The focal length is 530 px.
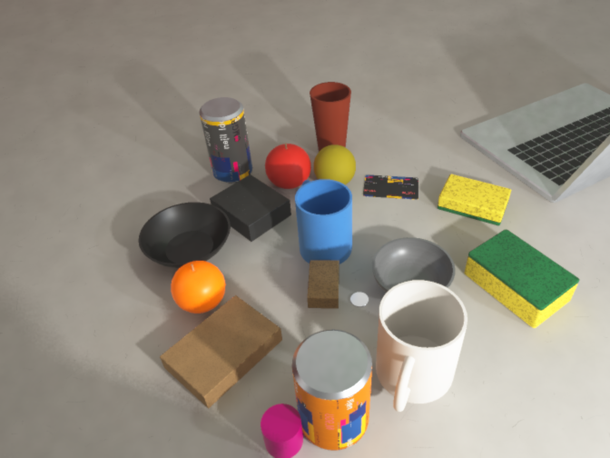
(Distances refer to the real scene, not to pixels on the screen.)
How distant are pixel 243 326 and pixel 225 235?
0.16 meters

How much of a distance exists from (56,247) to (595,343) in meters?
0.72

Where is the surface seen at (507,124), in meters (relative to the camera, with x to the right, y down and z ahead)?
(0.360, -0.186, 0.924)

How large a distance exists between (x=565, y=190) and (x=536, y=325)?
0.24 metres

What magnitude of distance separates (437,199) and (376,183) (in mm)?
101

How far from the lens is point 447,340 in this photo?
590mm

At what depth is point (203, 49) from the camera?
1231 mm

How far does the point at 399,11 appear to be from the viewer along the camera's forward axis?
1341 mm

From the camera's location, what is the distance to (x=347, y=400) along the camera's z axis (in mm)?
467

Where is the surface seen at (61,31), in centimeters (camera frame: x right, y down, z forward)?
(-60.5, -49.1, 134.4)

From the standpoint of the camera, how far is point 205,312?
660 millimetres

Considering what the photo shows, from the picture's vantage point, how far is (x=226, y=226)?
0.75 metres

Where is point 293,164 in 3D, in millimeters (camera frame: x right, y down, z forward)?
(-17, -96, 798)

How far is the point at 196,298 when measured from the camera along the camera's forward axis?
0.64 m

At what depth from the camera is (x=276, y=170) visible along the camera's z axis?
80.2 centimetres

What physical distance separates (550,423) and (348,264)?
30.7 centimetres

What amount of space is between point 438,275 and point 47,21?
125.0 cm

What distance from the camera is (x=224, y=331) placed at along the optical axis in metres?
0.62
